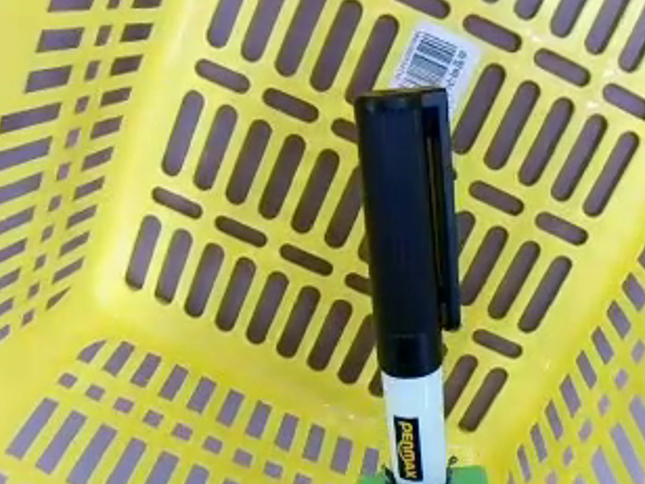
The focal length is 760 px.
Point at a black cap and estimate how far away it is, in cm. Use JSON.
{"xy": [405, 122], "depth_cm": 11.5}
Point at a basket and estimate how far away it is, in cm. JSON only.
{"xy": [47, 407], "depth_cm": 25.6}
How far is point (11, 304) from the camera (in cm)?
24.2
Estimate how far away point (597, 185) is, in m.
0.27
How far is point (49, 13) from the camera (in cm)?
18.5
